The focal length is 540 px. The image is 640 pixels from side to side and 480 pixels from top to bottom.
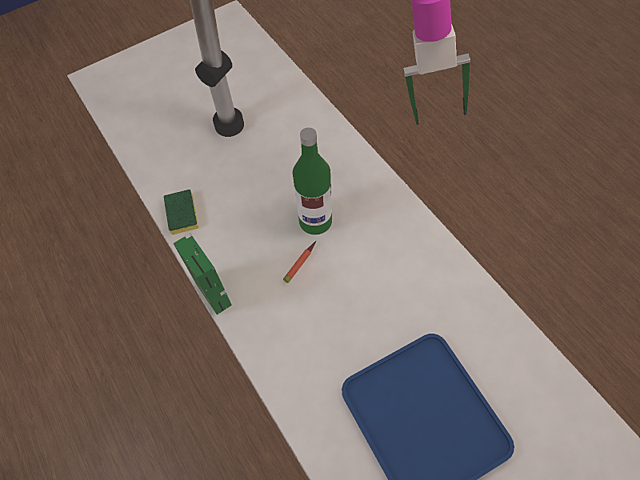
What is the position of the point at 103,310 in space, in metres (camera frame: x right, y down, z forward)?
(-0.735, 0.241, 1.836)

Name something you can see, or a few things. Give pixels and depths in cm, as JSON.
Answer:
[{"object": "sponge", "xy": [181, 212], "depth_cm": 123.4}, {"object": "box", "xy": [202, 273], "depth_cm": 97.9}, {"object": "bottle", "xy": [312, 186], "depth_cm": 105.7}, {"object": "marker", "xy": [298, 263], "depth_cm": 117.0}]

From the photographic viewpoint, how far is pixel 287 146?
4.419 ft

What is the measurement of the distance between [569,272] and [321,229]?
1.069 meters

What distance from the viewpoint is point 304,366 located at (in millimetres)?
1074

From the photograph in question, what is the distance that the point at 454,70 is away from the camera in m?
2.322

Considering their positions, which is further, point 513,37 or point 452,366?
point 513,37

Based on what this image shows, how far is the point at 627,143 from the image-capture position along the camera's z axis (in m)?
2.099

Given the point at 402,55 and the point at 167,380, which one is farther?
the point at 402,55

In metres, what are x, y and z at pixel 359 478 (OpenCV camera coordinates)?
(0.071, 0.427, 0.971)

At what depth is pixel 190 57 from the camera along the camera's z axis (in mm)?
1516

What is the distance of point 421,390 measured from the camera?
1.040 meters

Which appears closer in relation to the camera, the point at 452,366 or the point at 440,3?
the point at 440,3

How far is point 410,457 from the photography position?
982 millimetres

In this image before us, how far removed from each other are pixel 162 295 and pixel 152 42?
82.0 centimetres

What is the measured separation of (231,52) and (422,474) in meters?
1.177

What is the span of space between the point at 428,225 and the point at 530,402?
42.4 cm

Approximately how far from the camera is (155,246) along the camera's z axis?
1.951m
